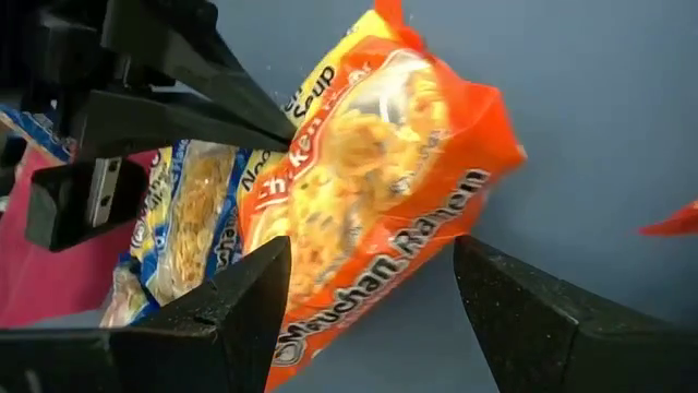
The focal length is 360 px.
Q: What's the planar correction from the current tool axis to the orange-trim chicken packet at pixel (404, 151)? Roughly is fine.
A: The move is 7 mm to the right and 30 mm up.
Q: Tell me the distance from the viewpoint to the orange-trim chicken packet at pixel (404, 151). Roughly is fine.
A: Approximately 107 mm.
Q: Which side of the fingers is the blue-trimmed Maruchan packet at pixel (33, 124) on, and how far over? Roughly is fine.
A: It's 211 mm to the left.
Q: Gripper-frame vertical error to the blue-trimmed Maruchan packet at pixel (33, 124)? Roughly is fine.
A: It's 18 mm up.
